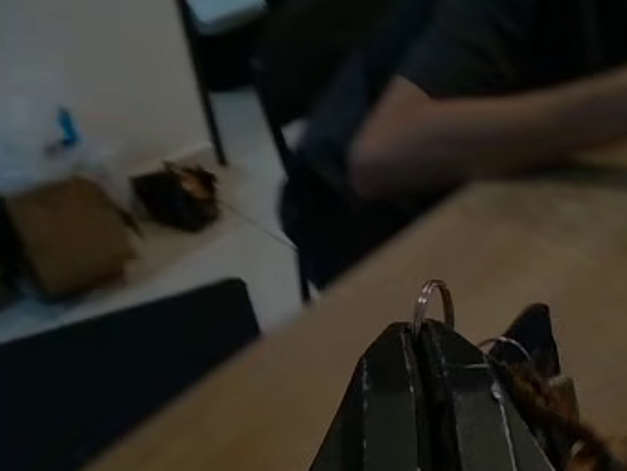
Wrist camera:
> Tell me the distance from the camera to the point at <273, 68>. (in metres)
The camera is 1.007 m from the point at <273, 68>.
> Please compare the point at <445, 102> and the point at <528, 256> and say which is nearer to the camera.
The point at <528, 256> is the nearer one.
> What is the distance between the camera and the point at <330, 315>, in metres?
Roughly 0.463 m.
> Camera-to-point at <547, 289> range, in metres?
Looks like 0.454 m.
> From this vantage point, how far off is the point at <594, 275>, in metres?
Depth: 0.459 m.
